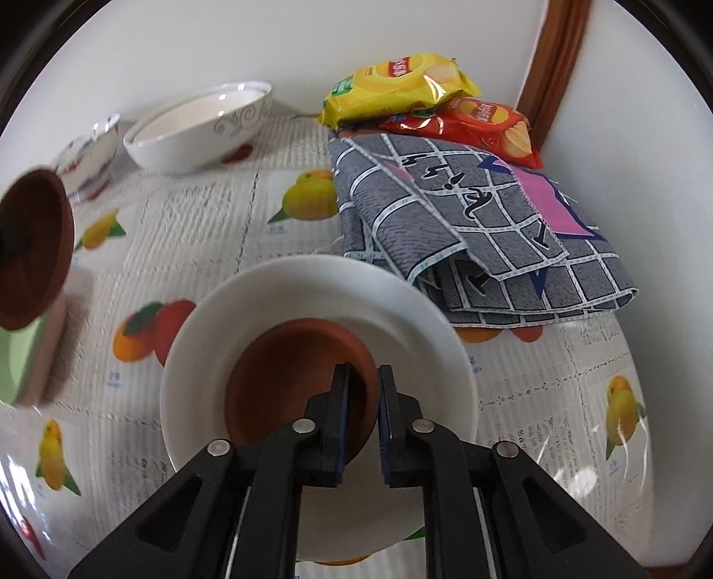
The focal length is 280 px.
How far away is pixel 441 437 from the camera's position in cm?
7.1

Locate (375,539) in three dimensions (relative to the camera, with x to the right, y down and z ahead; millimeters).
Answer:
(5, 84, 71)

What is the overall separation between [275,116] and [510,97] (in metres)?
0.417

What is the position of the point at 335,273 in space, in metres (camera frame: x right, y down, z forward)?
(-0.012, -0.013, 0.120)

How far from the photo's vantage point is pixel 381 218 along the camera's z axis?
0.458 feet

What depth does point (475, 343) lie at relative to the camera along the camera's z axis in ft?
0.555

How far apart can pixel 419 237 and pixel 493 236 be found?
3.78 inches

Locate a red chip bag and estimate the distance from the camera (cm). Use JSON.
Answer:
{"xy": [485, 120], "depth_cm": 24.7}

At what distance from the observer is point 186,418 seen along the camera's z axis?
0.272 feet

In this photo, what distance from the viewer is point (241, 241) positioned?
0.641 feet

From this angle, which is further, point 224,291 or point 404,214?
point 404,214

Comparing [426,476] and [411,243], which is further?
[411,243]

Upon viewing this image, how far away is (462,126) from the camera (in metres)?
0.254

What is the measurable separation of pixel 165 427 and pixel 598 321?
0.317 metres

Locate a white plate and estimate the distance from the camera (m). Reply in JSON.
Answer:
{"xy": [311, 294], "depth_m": 0.124}

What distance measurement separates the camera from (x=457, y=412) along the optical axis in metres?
0.097

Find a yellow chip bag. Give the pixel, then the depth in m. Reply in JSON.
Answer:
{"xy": [396, 85], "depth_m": 0.232}

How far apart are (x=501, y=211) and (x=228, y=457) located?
244 mm

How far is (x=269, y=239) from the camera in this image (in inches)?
7.81

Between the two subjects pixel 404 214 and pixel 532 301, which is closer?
pixel 404 214

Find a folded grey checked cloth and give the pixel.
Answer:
(468,232)
